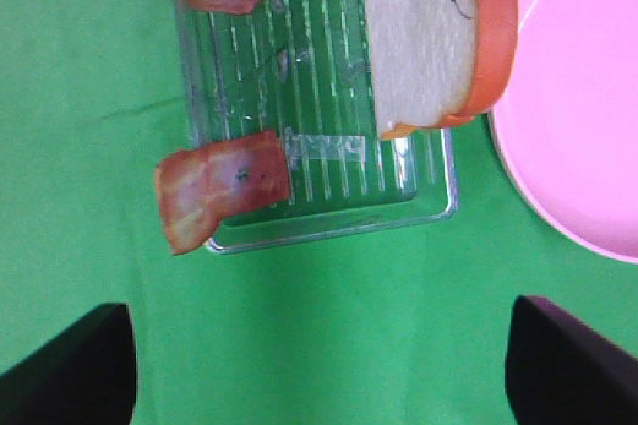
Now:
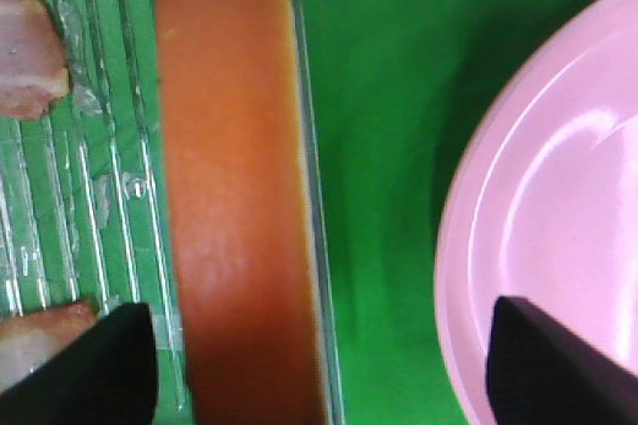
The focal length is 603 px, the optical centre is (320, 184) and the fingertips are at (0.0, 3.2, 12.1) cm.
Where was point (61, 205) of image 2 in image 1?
[257, 70]
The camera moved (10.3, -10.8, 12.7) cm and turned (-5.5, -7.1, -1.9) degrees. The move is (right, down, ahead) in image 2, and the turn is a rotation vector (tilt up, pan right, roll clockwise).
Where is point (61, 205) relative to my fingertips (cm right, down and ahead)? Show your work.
Match in image 1: (257, 70)
Lens distortion: small
Without the rotation = (257, 70) rotated by (5.5, 7.1, 1.9) degrees = (336, 9)
Parallax in x = 336 - 61 = 275 px
Pixels from centre = 336 - 320 = 16 px
Depth = (focal length · move right - pixels from centre · move ahead) / parallax = (603 · 10.3 - 16 · 12.7) / 275 = (6210.9 - 203.2) / 275 = 6007.7 / 275 = 21.8 cm
Right of the camera = (x - centre x) · depth / focal length = (61 - 320) · 21.8 / 603 = -9.4 cm
Down from the camera = (y - centre y) · depth / focal length = (205 - 184) · 21.8 / 603 = 0.8 cm
From the fingertips = (right, down, depth) - fingertips = (-9.4, 0.8, 21.8) - (0.0, 3.2, 12.1) = (-9.4, -2.4, 9.7) cm
If I closed now, would that point be between the fingertips? no
